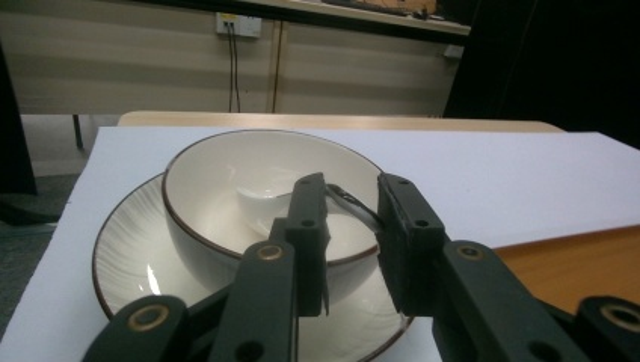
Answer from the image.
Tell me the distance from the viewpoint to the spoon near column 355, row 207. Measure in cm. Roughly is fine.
The camera is 10 cm from the spoon near column 355, row 207.
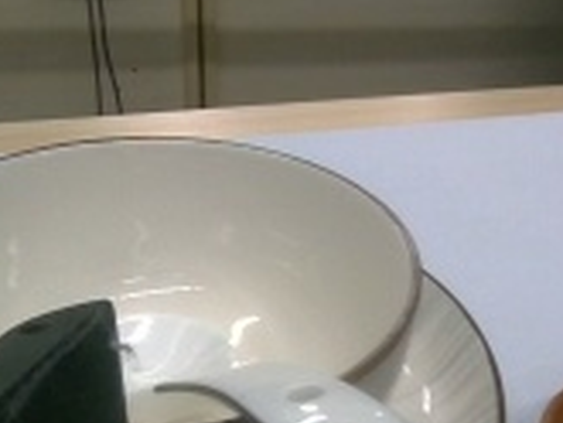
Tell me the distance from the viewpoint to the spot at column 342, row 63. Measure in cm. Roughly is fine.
The camera is 157 cm from the spot at column 342, row 63.
